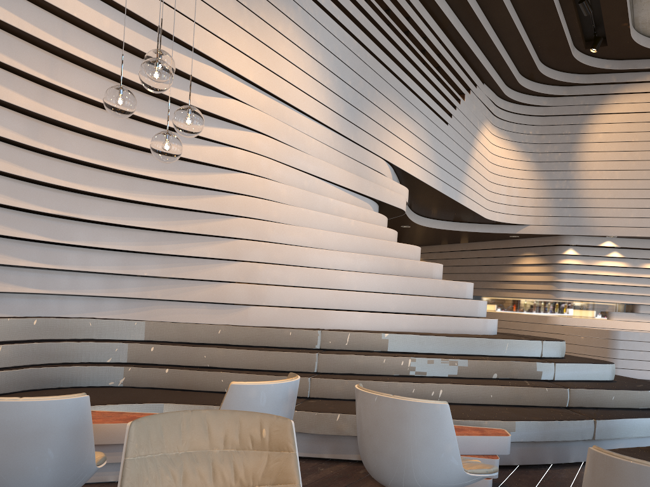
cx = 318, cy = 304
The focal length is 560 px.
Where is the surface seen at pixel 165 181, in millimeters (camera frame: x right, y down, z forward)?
(-1164, -934, 4270)

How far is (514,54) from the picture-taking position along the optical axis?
31.7 feet

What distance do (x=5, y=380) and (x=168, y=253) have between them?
1.45 metres

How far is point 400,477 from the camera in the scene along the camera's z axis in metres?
2.57

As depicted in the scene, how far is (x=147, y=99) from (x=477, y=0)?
618cm

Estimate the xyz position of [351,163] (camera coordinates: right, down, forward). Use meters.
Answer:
(0.35, -1.51, 6.01)

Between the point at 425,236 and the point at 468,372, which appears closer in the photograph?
the point at 468,372

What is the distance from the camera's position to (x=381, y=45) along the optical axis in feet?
21.4

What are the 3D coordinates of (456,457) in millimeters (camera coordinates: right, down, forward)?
(620, 693, 2523)

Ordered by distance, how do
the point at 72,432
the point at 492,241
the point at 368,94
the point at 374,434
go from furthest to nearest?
the point at 492,241
the point at 368,94
the point at 374,434
the point at 72,432

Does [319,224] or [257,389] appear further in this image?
[319,224]

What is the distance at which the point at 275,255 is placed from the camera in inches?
187

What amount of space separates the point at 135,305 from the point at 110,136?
1353 mm

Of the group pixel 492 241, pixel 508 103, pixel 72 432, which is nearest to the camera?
pixel 72 432

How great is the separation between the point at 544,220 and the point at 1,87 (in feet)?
33.2

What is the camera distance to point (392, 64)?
265 inches

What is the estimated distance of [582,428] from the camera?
4.32 metres

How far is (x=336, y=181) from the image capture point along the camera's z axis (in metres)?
5.68

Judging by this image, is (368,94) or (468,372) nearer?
(468,372)

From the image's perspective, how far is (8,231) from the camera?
3.53 metres

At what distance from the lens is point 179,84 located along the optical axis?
13.1 feet

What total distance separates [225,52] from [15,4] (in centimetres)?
157

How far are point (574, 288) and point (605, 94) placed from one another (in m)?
3.80
